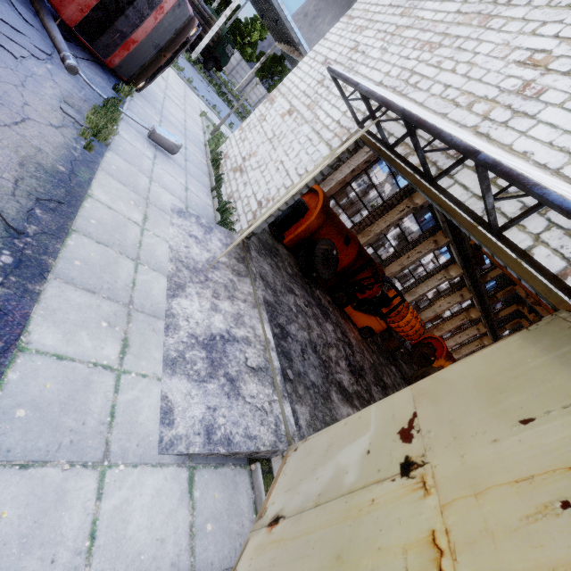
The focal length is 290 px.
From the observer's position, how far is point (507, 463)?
191 centimetres

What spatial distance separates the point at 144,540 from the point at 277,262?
7.55 m

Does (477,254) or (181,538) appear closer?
(181,538)

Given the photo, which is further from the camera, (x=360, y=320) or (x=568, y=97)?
(x=360, y=320)

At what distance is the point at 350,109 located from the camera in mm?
6430

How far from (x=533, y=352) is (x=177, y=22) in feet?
37.2

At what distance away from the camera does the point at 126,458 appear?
291 cm

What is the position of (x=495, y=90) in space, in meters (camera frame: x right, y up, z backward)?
(3.58, 3.32, -4.87)

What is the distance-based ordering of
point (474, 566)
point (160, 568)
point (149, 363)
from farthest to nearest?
point (149, 363) > point (160, 568) > point (474, 566)

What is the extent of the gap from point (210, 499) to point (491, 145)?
582 centimetres

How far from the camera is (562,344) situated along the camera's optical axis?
8.45 feet

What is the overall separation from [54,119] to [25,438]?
5575mm

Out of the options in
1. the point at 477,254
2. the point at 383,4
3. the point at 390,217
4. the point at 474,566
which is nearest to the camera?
the point at 474,566

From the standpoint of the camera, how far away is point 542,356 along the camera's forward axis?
8.54 feet

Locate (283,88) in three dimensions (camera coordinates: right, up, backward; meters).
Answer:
(-0.08, 7.47, -10.84)

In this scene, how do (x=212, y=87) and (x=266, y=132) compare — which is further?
(x=212, y=87)

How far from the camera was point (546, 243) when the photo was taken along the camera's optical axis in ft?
11.3

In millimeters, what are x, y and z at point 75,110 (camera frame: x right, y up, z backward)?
(-4378, 3653, -5949)

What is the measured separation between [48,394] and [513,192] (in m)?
6.02

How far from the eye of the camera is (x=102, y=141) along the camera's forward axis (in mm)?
5984

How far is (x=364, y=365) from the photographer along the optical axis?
32.7 feet

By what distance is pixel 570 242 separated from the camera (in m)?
3.31

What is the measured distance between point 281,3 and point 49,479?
30892 mm
